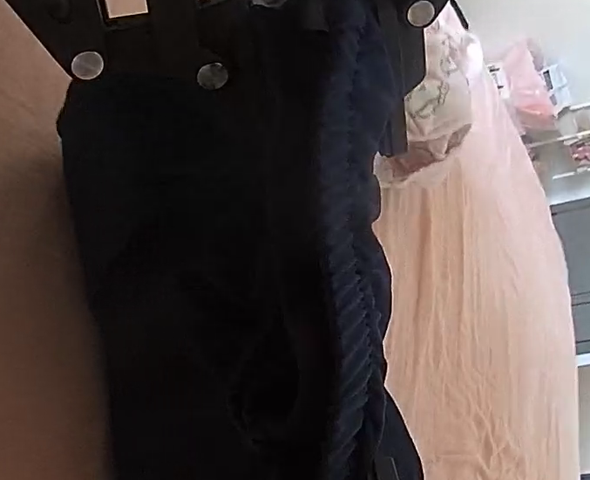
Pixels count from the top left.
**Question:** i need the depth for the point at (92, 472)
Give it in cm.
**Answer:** Depth: 15.8 cm.

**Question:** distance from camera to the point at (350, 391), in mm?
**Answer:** About 101 mm.

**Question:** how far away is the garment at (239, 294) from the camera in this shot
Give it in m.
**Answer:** About 0.156 m.

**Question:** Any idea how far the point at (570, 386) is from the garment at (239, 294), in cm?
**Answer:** Looks like 103.9 cm.

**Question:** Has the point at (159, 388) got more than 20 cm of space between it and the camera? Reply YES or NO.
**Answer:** NO

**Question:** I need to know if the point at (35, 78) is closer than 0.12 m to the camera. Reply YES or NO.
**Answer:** NO

